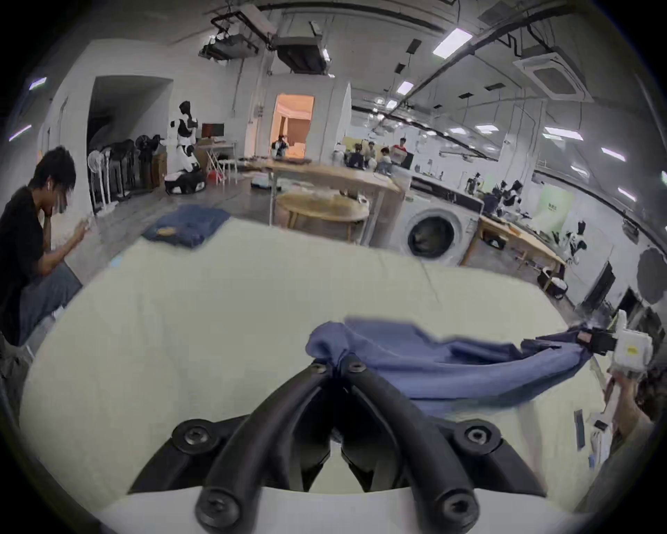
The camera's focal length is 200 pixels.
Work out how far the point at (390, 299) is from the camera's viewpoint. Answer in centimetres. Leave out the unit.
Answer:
49.6
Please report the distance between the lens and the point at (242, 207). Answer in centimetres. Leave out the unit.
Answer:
232.8
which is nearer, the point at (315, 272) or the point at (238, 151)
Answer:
point at (315, 272)
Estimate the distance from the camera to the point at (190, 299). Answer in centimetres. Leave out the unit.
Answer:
34.1
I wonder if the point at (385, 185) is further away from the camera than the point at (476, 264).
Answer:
no
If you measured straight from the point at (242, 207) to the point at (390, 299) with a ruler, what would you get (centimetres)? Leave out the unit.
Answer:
242.7
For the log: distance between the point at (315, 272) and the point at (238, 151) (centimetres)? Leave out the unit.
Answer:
564.7
